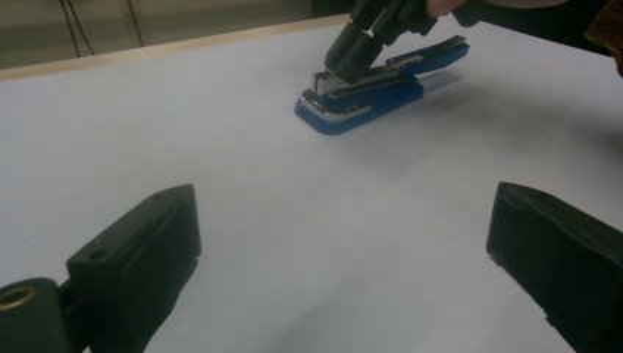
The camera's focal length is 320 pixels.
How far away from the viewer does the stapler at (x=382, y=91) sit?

Looks like 29.9cm.

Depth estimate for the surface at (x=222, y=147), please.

It's about 24.7cm away.

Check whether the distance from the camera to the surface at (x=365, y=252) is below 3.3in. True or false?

false

